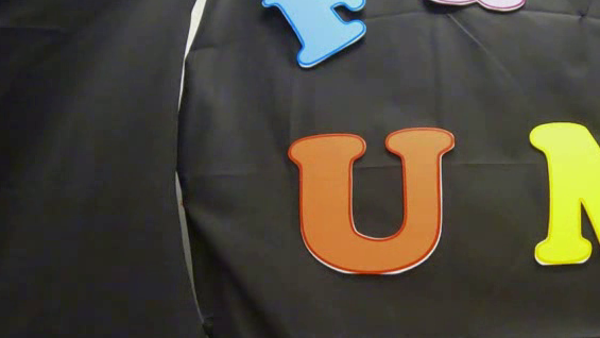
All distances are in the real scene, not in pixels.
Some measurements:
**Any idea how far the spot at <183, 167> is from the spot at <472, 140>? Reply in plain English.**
Around 591 millimeters.

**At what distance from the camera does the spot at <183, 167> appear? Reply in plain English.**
Depth: 733 millimeters.

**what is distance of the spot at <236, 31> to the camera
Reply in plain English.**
It's roughly 773 millimeters from the lens.

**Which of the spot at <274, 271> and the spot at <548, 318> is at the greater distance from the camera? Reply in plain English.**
The more distant is the spot at <274, 271>.

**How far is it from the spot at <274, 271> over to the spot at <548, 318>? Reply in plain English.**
The distance is about 530 millimeters.

